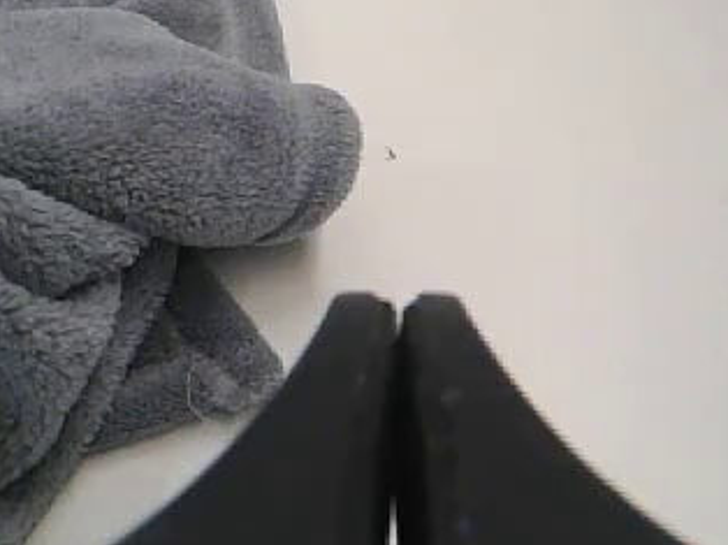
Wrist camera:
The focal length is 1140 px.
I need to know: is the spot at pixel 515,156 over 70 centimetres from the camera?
no
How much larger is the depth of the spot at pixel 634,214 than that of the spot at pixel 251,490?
33.9 centimetres
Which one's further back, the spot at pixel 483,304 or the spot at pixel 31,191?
the spot at pixel 483,304
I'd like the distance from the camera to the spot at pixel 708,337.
37.7 centimetres
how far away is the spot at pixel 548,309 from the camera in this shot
38.1 centimetres
